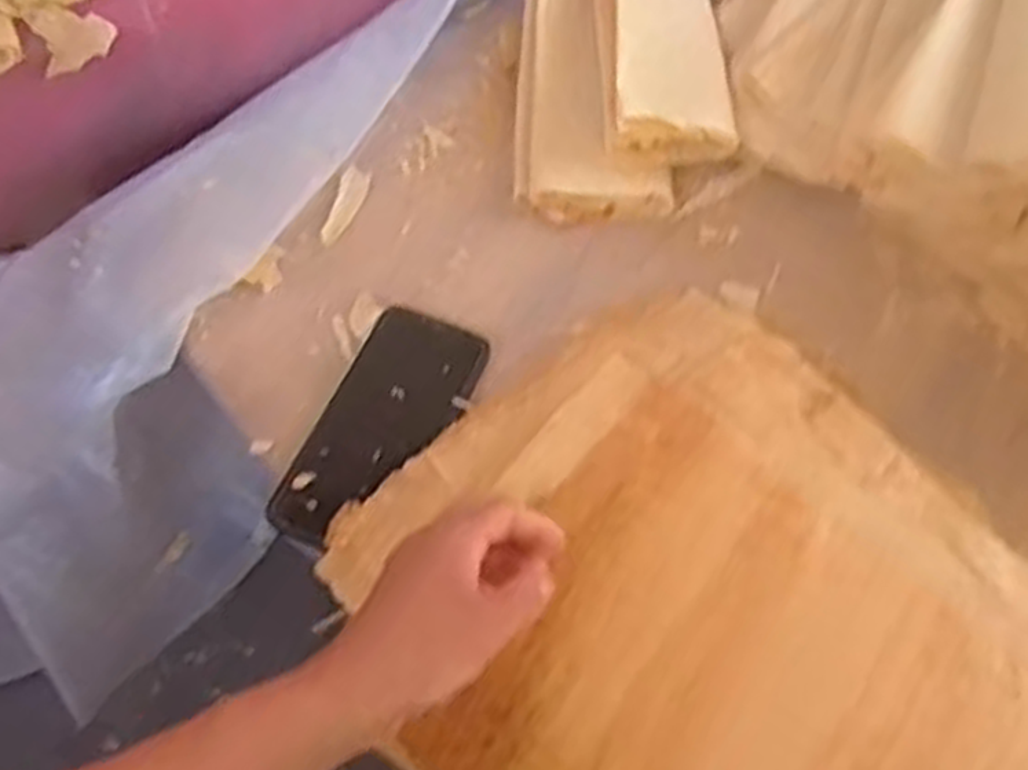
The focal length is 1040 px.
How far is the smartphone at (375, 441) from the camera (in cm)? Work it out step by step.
Edges: (446, 321), (311, 548)
True size across the view: about 16.5 cm
Size in pixels = sqrt((446 - 311)^2 + (548 - 321)^2) = 264 px
Depth = focal length * true size / size in pixels = 1040 * 16.5 / 264 = 65.0 cm
